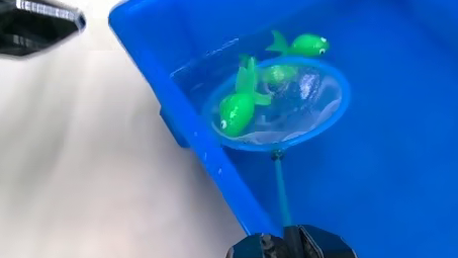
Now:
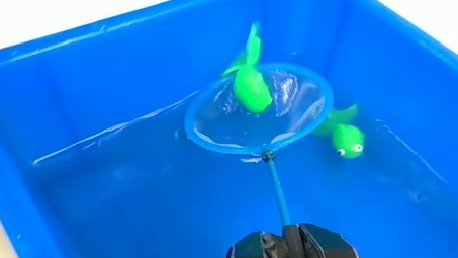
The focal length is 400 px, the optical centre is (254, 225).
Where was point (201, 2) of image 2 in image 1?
out of view
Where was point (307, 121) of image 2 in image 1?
moved
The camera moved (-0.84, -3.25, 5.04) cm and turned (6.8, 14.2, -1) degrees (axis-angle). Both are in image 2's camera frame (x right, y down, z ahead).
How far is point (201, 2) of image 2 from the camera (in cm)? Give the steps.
In image 1: out of view, so can't triangulate
Depth by eye ≈ 19.7 cm
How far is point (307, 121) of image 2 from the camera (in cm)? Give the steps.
In image 1: it moved, so can't triangulate
Depth by eye ≈ 17.6 cm
